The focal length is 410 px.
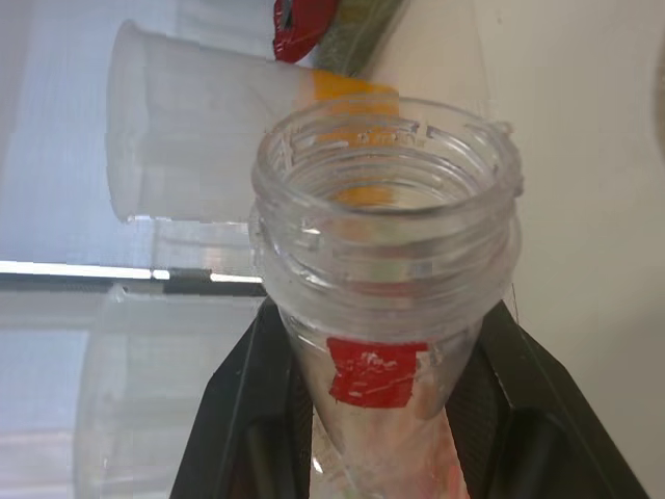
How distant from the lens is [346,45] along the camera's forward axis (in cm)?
46.7

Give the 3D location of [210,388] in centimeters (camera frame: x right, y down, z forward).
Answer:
(-1.8, 2.2, 6.2)

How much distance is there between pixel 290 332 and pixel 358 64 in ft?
1.640

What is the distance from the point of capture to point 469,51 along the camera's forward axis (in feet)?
0.965

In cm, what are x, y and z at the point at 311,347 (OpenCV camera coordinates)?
(-0.3, 1.6, 6.3)

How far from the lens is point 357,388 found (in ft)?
0.203

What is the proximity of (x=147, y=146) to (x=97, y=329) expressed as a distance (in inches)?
6.76

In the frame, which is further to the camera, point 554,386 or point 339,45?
point 339,45

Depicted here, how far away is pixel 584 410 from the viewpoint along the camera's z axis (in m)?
0.061

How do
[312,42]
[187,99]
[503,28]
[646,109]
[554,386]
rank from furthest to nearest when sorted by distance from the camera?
[312,42]
[187,99]
[503,28]
[646,109]
[554,386]

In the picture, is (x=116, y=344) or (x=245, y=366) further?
(x=116, y=344)

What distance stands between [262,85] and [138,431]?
0.307 metres

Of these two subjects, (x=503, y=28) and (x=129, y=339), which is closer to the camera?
(x=503, y=28)

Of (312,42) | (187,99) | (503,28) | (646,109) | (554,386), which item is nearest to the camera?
(554,386)

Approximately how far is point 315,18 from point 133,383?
1.242 feet

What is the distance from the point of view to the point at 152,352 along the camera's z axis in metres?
0.351

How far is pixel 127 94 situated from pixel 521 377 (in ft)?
1.170

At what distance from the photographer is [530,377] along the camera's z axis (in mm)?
62

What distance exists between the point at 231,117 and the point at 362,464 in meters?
0.323

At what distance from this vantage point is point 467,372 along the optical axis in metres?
0.068

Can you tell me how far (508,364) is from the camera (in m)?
0.063

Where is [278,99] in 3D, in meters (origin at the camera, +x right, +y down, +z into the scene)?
(-0.047, -0.132, 0.367)

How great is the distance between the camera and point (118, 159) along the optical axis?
321 millimetres
